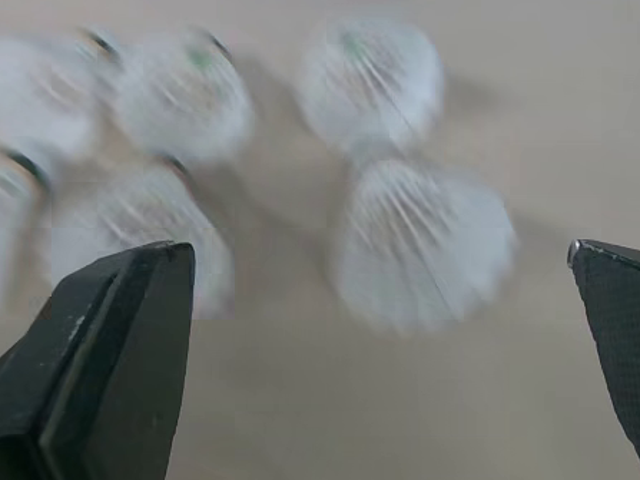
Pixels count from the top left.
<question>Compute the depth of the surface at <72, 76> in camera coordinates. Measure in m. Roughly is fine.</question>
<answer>0.28 m</answer>
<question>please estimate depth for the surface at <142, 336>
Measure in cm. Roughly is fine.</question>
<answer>7 cm</answer>
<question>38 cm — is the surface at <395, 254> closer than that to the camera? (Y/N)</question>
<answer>Y</answer>
